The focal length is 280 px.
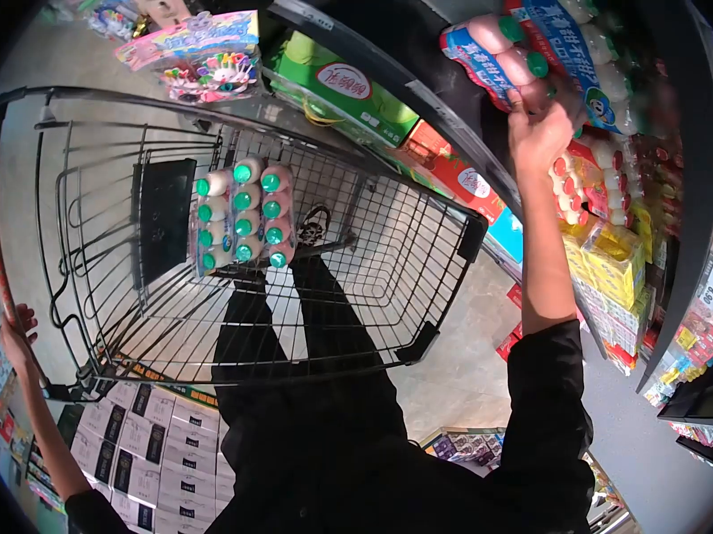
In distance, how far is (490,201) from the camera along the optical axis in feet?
2.167

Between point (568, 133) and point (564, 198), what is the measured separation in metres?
0.181

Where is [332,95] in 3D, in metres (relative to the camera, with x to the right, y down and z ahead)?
(-0.052, -0.351, 0.482)

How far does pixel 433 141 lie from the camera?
21.96 inches

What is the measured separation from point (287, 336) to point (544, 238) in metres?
1.020

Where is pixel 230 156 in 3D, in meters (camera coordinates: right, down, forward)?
(-0.314, -0.273, 0.589)

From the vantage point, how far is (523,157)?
10.02 inches

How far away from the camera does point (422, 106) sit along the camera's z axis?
32.8cm

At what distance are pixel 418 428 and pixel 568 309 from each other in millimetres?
2066

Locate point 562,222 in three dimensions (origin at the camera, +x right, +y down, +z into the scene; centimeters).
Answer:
(40.0, -8.9, 42.1)

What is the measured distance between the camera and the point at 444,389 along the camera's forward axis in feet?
5.843

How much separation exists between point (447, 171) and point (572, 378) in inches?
20.58

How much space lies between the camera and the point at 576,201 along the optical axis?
338mm

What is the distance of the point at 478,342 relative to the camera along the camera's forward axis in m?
1.654

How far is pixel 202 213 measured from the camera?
0.475 m

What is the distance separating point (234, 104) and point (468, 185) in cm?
82.7

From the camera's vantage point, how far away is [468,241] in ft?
1.425
